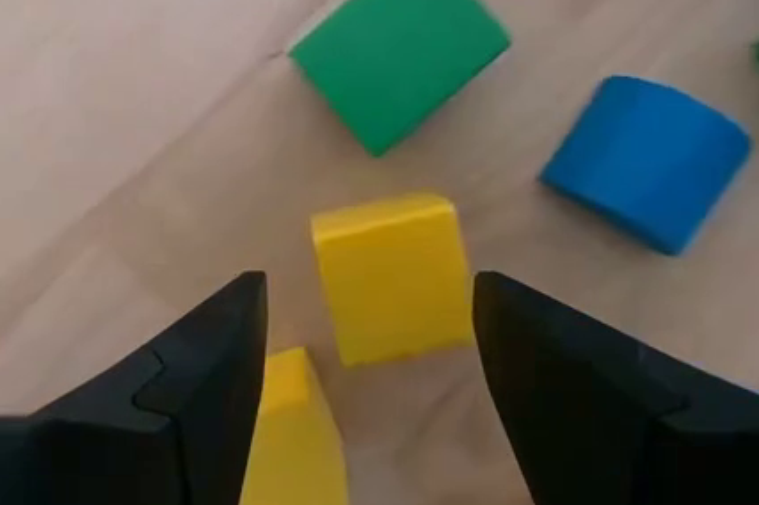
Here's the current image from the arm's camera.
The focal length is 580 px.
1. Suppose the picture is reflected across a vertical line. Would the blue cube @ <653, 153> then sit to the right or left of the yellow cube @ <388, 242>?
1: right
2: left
2
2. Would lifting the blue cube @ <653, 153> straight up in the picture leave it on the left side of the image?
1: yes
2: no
2
